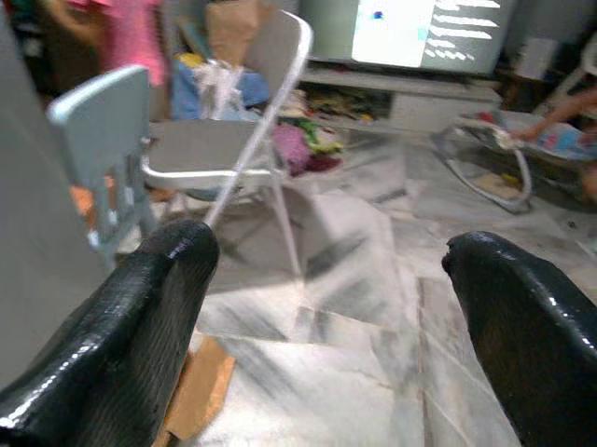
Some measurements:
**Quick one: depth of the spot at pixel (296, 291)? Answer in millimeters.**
1158 millimeters

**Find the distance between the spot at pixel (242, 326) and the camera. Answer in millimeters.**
1037 millimeters

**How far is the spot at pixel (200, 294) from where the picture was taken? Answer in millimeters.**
96 millimeters

